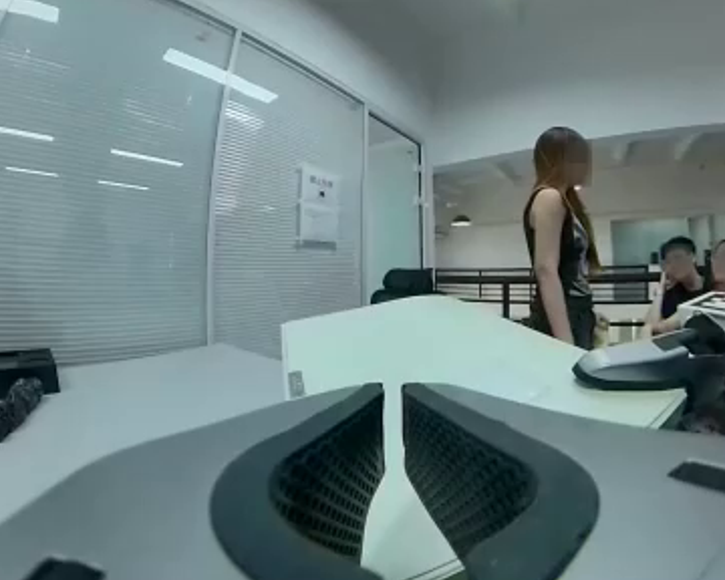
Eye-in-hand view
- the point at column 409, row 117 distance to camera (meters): 2.507
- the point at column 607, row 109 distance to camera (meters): 1.729
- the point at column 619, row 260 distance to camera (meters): 5.632
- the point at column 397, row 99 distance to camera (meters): 2.343
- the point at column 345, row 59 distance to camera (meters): 1.822
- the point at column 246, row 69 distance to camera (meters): 1.301
